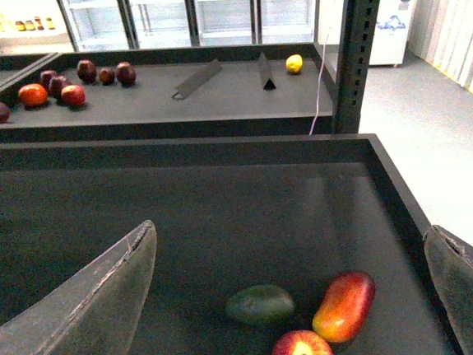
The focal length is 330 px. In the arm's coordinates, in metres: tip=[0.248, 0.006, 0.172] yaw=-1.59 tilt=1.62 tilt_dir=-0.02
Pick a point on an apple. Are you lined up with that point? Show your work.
Apple: at (299, 342)
Going straight down, the gripper lands: below the picture
Gap right in the picture: about 0.026 m
Gap up in the picture: about 0.179 m
Picture right, in the arm's axes = (cos(yaw), sin(yaw)) = (cos(-1.59), sin(-1.59)) = (-0.019, -1.000)
Picture up, in the arm's axes = (-sin(yaw), cos(yaw)) = (1.000, -0.019)
Move = gap right * picture right + gap up * picture up = 0.026 * (-0.019, -1.000) + 0.179 * (1.000, -0.019) = (0.179, -0.029) m
New position = tip + move = (0.248, 0.006) + (0.179, -0.029) = (0.427, -0.023) m
Length of the move = sqrt(0.179^2 + (-0.029)^2) = 0.181 m
Lined up (within 0.02 m)? 0.181 >= 0.02, so no
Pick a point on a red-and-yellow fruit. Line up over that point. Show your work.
Red-and-yellow fruit: at (342, 313)
Going straight down, the gripper lands: below the picture
Gap right in the picture: about 0.090 m
Gap up in the picture: about 0.225 m
Picture right, in the arm's axes = (cos(yaw), sin(yaw)) = (cos(-1.59), sin(-1.59)) = (-0.019, -1.000)
Picture up, in the arm's axes = (-sin(yaw), cos(yaw)) = (1.000, -0.019)
Move = gap right * picture right + gap up * picture up = 0.090 * (-0.019, -1.000) + 0.225 * (1.000, -0.019) = (0.223, -0.094) m
New position = tip + move = (0.248, 0.006) + (0.223, -0.094) = (0.471, -0.088) m
Length of the move = sqrt(0.223^2 + (-0.094)^2) = 0.242 m
Lined up to begin with (within 0.02 m)? 0.242 >= 0.02, so no
